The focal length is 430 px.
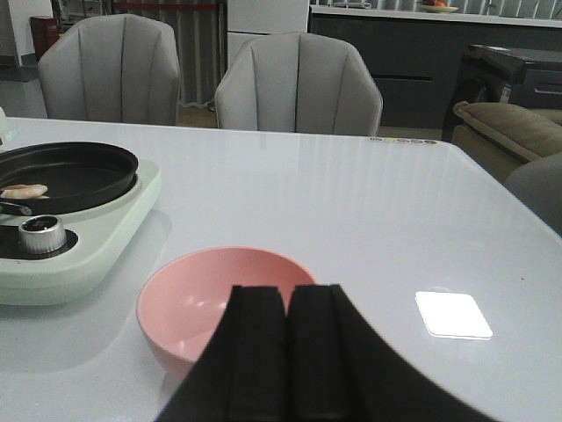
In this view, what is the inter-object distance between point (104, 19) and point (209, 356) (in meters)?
1.68

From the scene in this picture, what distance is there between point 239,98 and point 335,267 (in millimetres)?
888

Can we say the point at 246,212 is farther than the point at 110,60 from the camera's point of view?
No

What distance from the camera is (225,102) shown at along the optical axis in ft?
4.05

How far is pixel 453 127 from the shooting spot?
1772 millimetres

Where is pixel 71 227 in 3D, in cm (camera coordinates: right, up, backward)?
(-19.0, -2.4, -39.9)

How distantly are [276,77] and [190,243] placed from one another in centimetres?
91.6

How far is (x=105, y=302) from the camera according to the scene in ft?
1.30

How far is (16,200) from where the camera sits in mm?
412

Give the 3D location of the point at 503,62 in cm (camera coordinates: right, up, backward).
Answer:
(95.4, 58.4, -185.1)

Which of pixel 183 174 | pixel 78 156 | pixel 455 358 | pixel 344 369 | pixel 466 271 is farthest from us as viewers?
pixel 183 174

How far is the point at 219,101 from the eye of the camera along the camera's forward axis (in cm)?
123.2

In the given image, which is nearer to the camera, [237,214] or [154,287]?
[154,287]

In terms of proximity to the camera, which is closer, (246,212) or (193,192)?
(246,212)

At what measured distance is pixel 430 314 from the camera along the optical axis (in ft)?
1.35

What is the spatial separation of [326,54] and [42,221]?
1.07 metres

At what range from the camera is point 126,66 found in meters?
1.57

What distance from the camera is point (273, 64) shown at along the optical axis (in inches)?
51.13

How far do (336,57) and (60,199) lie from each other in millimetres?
1032

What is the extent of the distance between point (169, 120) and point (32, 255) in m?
1.21

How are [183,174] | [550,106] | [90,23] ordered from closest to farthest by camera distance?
[183,174], [90,23], [550,106]

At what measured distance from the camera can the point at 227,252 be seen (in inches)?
14.80

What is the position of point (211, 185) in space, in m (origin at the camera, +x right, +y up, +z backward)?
(-0.101, 0.022, -0.648)
